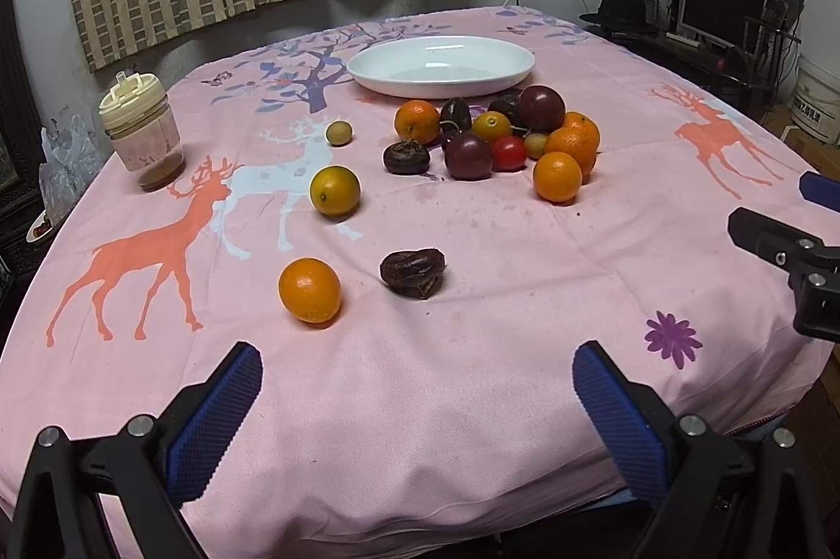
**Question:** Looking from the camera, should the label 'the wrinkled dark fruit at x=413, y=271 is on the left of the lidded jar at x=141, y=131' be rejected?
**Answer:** Yes

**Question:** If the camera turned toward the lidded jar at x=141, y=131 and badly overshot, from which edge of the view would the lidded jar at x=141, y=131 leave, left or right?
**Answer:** Right

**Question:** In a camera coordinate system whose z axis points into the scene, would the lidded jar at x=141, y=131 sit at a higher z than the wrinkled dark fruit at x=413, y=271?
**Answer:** Yes

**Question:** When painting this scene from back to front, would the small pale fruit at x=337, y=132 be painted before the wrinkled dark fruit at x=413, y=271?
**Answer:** Yes

